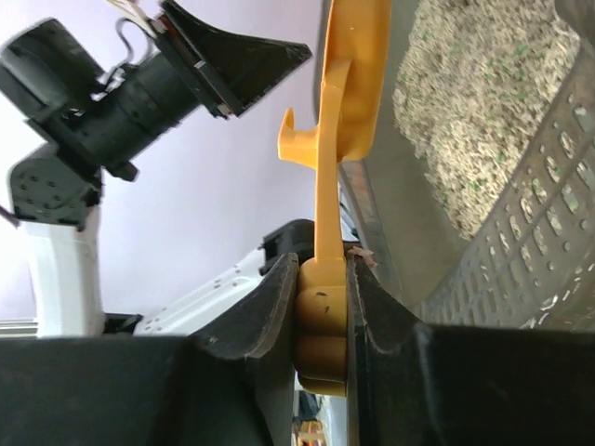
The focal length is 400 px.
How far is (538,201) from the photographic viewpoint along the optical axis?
14.3 cm

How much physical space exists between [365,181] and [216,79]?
0.523 ft

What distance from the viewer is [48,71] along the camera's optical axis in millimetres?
316

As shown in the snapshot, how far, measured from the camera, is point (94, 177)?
0.374 meters

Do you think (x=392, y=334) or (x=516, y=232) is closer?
(x=392, y=334)

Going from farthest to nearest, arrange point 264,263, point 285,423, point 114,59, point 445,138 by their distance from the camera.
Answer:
1. point 114,59
2. point 264,263
3. point 445,138
4. point 285,423

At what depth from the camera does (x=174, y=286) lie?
2.646 ft

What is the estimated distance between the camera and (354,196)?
13.72 inches

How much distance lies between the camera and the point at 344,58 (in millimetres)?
185

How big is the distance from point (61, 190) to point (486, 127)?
13.92 inches

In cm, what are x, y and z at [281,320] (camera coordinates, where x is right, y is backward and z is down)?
(-0.4, -9.1, 2.2)

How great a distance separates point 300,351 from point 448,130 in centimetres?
26.6

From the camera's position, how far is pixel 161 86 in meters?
0.342

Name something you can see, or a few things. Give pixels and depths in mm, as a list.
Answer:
- handle (321, 307): 114 mm

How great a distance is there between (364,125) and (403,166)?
8.24 inches

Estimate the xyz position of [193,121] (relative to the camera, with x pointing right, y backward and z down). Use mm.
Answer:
(-175, -689, -174)

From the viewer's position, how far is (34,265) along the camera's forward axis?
402mm

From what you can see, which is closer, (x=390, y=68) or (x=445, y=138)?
(x=445, y=138)
